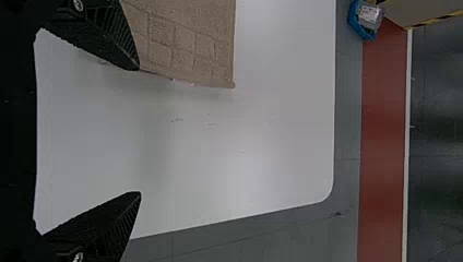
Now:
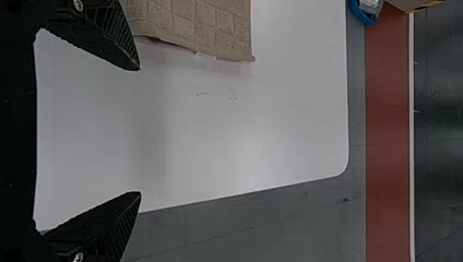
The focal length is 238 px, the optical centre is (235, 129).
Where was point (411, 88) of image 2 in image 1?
[407, 104]
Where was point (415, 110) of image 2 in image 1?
[411, 126]
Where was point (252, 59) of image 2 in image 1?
[232, 86]
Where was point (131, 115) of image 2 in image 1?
[99, 143]
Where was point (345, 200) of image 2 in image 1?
[337, 214]
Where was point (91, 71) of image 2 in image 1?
[56, 98]
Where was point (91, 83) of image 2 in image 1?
[56, 111]
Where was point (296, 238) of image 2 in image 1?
[286, 251]
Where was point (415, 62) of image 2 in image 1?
[412, 78]
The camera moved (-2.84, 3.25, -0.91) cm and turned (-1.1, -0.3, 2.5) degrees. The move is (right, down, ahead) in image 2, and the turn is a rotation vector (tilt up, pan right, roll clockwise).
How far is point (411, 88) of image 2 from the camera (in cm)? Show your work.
Same point in image 1: (407, 104)
Lens distortion: small
Corrected for the turn = (407, 104) rotated by (1.1, 0.3, -2.5) degrees = (408, 92)
Parallax in y = 92 − 88 = 4 px, too small to triangulate
Depth by eye ≈ 247.8 cm
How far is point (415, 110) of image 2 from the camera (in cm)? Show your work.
Same point in image 1: (411, 126)
Lens distortion: small
Corrected for the turn = (411, 126) rotated by (1.1, 0.3, -2.5) degrees = (413, 114)
Parallax in y = 114 − 110 = 4 px, too small to triangulate
Depth by eye ≈ 253.1 cm
